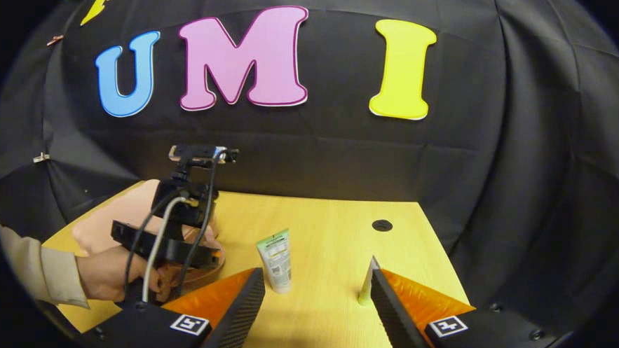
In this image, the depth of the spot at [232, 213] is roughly 0.62 meters.
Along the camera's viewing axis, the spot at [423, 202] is 0.64 meters out.
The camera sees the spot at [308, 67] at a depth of 0.48 meters.
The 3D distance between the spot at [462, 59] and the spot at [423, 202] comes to 0.51 meters.
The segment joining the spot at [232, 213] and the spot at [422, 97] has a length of 0.64 meters.
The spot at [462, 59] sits 0.43 meters from the camera.
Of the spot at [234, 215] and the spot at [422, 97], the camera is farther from the spot at [234, 215].
